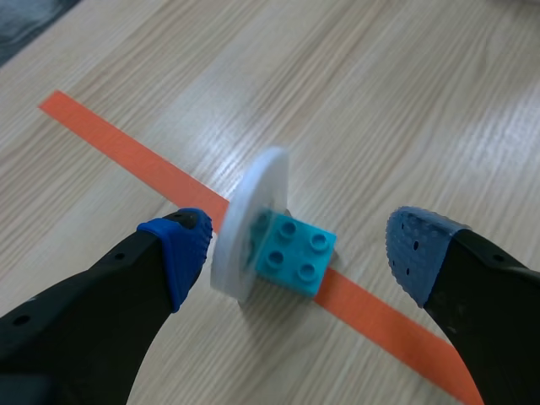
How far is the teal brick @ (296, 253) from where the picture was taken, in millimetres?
169 mm.
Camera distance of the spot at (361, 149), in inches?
8.2 in.
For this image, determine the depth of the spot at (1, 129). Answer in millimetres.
255 mm.
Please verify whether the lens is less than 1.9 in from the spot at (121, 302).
No.
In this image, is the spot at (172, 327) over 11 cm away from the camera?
Yes.
